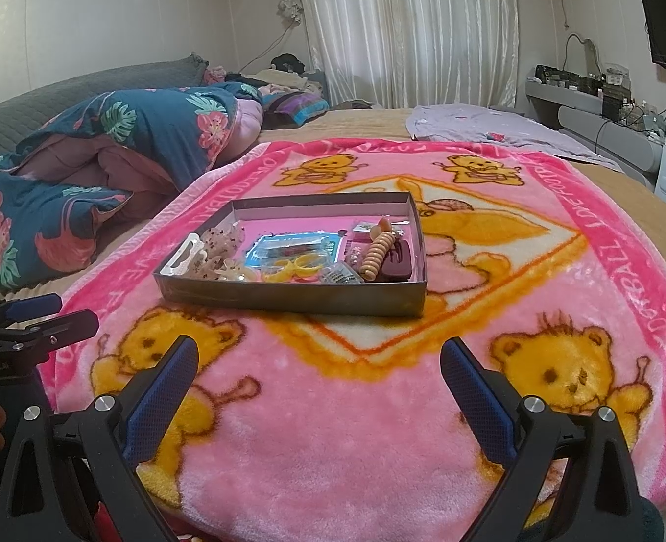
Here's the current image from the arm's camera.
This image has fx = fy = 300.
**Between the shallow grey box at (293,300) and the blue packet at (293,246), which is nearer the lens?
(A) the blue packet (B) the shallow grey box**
(B) the shallow grey box

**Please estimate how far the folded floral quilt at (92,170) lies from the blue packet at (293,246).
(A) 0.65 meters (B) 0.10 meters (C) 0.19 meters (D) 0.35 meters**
(A) 0.65 meters

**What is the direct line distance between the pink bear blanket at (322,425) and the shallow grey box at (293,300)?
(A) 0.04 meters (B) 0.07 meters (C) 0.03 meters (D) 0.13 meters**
(D) 0.13 meters

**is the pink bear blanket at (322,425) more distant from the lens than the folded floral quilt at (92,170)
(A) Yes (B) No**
(B) No

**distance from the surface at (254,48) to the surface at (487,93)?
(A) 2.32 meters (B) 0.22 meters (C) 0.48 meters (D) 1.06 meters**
(A) 2.32 meters

